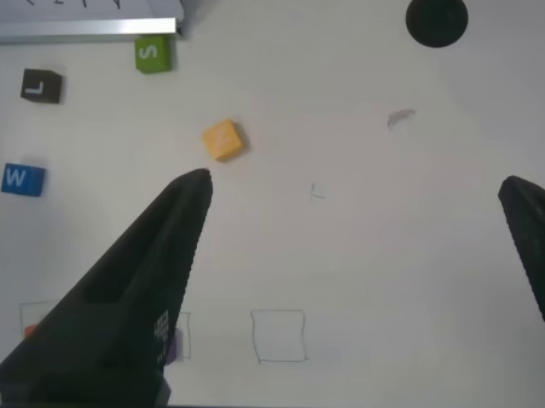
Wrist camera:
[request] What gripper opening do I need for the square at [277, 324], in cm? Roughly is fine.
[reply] Close to 5 centimetres.
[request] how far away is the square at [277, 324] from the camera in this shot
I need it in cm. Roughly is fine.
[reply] It's 37 centimetres away.
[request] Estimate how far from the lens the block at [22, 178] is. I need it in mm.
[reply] Around 377 millimetres.
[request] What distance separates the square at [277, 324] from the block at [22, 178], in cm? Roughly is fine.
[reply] ~28 centimetres
